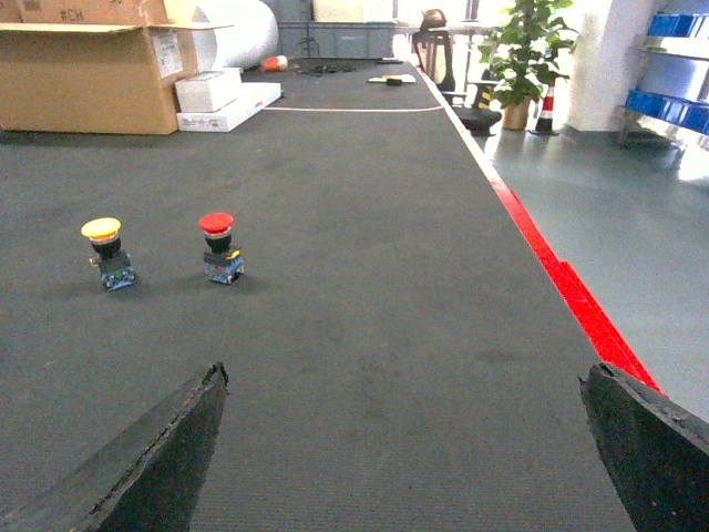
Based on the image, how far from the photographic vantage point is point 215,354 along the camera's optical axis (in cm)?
43.0

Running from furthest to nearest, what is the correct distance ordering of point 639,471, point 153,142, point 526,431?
1. point 153,142
2. point 526,431
3. point 639,471

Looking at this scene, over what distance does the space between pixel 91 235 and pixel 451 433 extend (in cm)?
41.7

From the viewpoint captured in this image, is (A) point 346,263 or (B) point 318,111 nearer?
(A) point 346,263

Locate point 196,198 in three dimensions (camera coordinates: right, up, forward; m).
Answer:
(-0.289, 0.134, 0.783)

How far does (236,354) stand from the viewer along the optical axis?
16.95 inches

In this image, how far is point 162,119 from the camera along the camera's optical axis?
1.128 m

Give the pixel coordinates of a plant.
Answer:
(521, 50)

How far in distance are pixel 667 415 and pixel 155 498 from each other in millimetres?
93

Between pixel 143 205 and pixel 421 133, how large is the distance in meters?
0.725

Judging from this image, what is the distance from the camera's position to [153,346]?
439 mm

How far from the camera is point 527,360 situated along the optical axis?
1.405ft

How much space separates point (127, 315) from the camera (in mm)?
482

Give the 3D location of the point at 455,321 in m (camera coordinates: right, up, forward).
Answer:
(0.101, -0.050, 0.481)

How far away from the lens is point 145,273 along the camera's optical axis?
556mm

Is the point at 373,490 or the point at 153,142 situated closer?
the point at 373,490

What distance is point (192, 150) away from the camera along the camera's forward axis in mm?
1037

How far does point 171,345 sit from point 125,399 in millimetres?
72
